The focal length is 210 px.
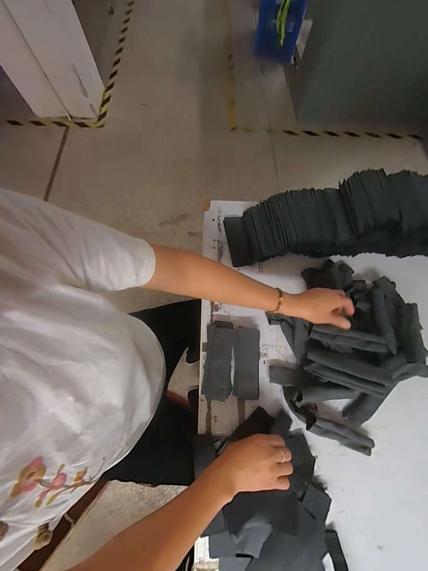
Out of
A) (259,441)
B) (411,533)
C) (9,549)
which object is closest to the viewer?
(9,549)

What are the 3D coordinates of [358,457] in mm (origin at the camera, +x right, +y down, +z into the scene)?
(303, 360, 439)

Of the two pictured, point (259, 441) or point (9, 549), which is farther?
point (259, 441)

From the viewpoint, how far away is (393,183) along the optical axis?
513 millimetres

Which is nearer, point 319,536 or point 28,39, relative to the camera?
point 319,536

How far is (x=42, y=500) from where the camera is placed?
20.1 cm

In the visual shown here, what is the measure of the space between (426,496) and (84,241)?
77.9cm

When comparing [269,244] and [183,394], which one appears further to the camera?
[183,394]

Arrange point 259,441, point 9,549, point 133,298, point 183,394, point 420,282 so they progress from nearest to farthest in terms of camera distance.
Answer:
point 9,549, point 259,441, point 420,282, point 183,394, point 133,298

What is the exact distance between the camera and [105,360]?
253 mm

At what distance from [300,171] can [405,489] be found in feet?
7.67

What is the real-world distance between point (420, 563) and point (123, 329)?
0.70 m

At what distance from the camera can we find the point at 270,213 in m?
0.56

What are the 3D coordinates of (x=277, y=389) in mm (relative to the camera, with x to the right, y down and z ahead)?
(147, 239, 481)

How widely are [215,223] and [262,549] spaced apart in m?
0.71

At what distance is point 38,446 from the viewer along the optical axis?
210 mm

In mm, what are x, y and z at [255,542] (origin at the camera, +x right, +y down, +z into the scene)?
(77, 479, 390)

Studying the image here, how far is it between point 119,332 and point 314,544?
528 mm

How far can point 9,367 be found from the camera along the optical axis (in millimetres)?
174

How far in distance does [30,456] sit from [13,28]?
2392 mm

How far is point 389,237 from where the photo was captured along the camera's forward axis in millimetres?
519

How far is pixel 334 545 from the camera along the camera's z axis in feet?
1.29

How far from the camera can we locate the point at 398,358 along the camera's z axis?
1.442 ft
